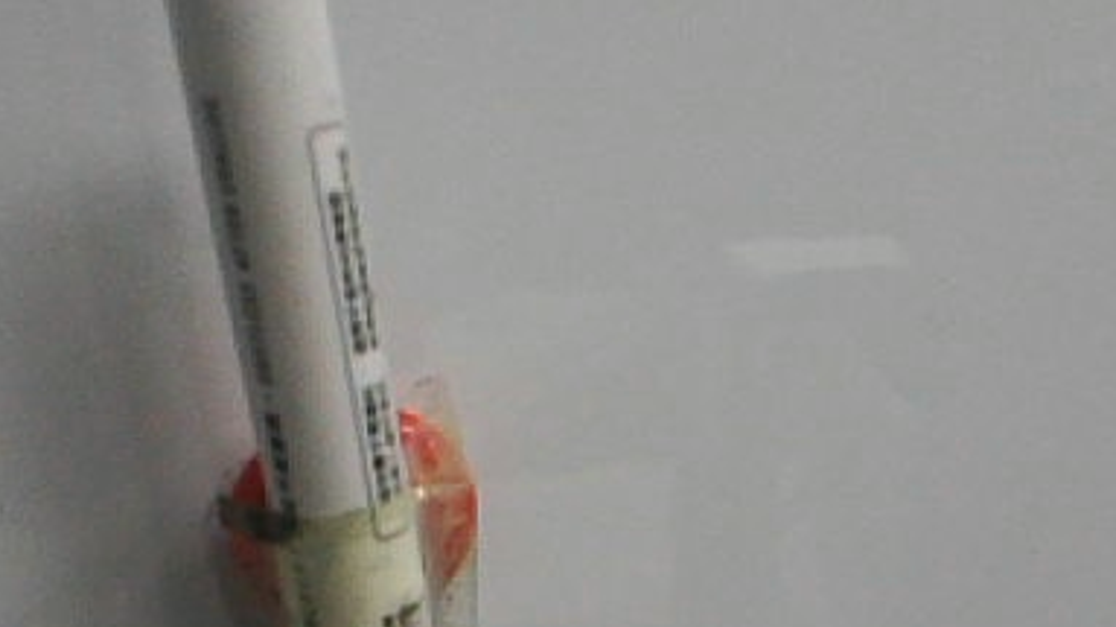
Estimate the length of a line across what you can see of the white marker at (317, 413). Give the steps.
Physical span ~ 1.4 cm
Opposite edges: (256, 425), (390, 399)
Span in pixels = sqrt((390 - 256)**2 + (425 - 399)**2) = 136 px
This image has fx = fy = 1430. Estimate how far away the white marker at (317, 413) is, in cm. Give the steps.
Depth = focal length * physical span / span in pixels = 1430 * 1.4 / 136 = 14.7 cm
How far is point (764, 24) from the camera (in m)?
0.192
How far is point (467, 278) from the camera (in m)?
0.182
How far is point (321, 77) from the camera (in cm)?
14.3
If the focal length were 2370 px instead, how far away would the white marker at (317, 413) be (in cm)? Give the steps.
Depth = focal length * physical span / span in pixels = 2370 * 1.4 / 136 = 24.4 cm
